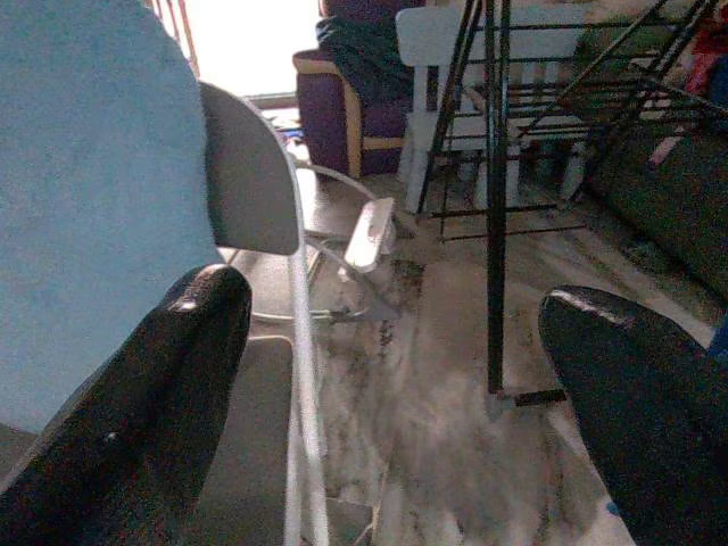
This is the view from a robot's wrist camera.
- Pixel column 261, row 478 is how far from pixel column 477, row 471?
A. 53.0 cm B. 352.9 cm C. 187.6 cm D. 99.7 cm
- A.
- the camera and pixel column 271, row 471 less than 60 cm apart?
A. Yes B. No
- A.
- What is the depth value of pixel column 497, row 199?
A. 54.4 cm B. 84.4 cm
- B.
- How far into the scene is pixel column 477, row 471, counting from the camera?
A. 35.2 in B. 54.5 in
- A.
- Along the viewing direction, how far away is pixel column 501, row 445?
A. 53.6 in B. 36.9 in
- B.
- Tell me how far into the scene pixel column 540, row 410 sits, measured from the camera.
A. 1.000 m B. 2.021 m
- A.
